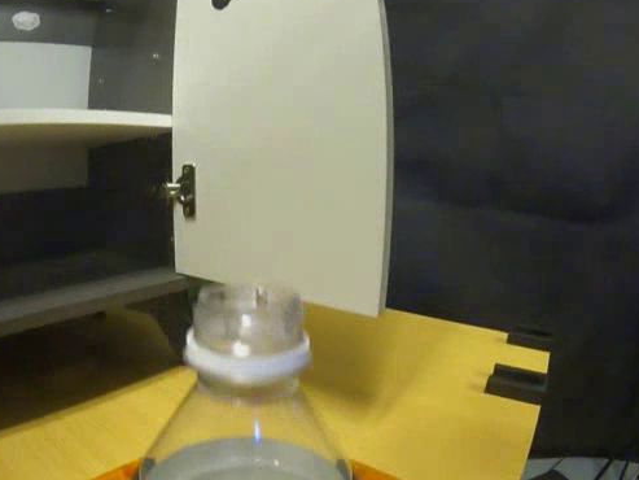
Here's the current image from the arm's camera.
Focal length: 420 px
Q1. Along the viewing direction, how far away is the surface at (516, 422) in inches?
A1. 14.6 inches

Q2. Tell me which of the surface at (503, 144) and the surface at (173, 457) sits nearer to the lens.
A2. the surface at (173, 457)

Q3. For the log: distance between the surface at (244, 87) and the surface at (432, 269) in inches?
A3. 37.1 inches

Q4. Find the depth of the surface at (205, 427). (in inches)
A4. 3.8 inches

Q5. Would the surface at (303, 356) be more than 2 inches from the camera in this shot? (yes/no)
A5. yes

